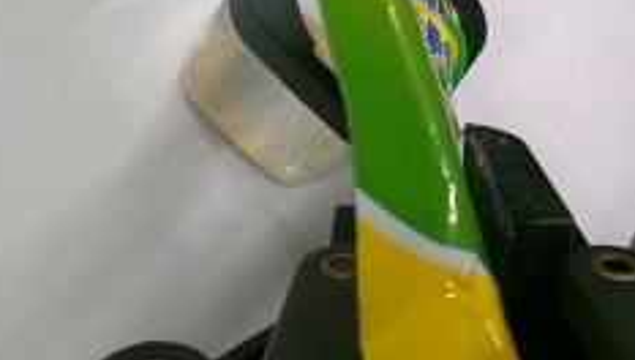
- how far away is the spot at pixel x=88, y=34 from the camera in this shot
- Roughly 22.9cm from the viewpoint.
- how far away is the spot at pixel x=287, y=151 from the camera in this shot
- Roughly 22.4cm from the viewpoint.
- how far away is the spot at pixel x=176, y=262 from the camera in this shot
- Roughly 22.7cm from the viewpoint.
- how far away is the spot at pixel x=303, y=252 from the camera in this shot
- Roughly 24.9cm from the viewpoint.
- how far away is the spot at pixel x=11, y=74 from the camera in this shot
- Roughly 21.6cm from the viewpoint.
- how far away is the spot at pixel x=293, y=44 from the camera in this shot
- Roughly 17.1cm from the viewpoint.
